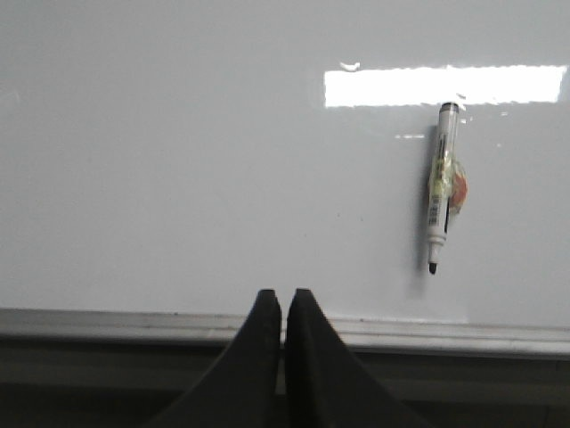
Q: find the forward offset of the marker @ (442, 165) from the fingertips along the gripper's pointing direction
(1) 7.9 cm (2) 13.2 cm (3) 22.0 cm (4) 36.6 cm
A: (3) 22.0 cm
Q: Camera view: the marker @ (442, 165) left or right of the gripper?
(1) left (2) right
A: (2) right
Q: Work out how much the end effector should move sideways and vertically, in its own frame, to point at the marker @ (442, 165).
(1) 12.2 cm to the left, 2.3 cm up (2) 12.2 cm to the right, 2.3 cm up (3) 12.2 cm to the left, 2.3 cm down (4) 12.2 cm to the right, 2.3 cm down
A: (4) 12.2 cm to the right, 2.3 cm down
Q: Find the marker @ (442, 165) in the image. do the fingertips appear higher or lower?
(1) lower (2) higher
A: (1) lower
